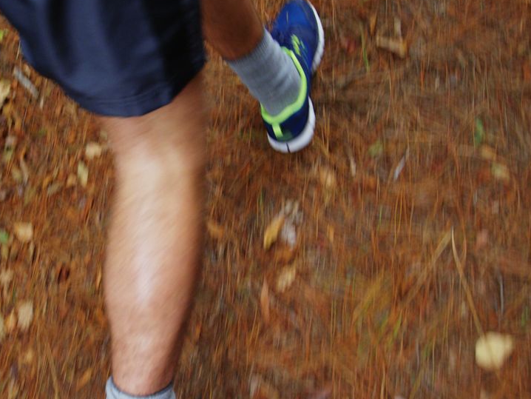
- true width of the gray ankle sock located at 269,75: 8.2 centimeters
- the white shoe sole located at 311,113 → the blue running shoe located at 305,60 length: 9.5 centimeters
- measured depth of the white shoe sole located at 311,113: 114.1 centimeters
